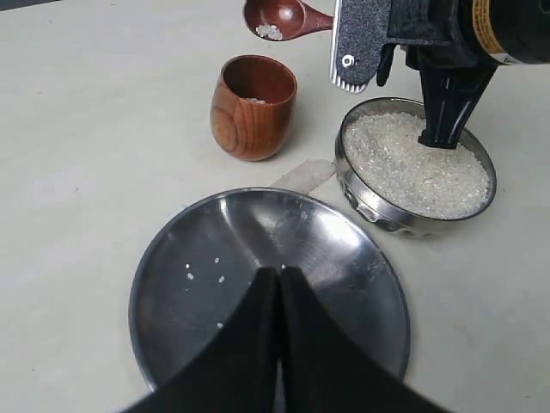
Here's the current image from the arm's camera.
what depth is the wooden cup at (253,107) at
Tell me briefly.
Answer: Looks like 13.3 in.
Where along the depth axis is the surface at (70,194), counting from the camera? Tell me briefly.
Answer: Close to 13.4 in.
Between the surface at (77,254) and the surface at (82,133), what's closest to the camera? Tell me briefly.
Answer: The surface at (77,254), I think.
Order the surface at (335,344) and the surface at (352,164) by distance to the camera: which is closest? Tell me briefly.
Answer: Pretty sure it's the surface at (335,344).
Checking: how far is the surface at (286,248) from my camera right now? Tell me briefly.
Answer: The camera is 13.7 in from the surface at (286,248).
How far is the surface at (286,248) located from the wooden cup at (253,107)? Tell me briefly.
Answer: Somewhere around 4.6 in.
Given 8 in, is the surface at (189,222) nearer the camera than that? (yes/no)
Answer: No
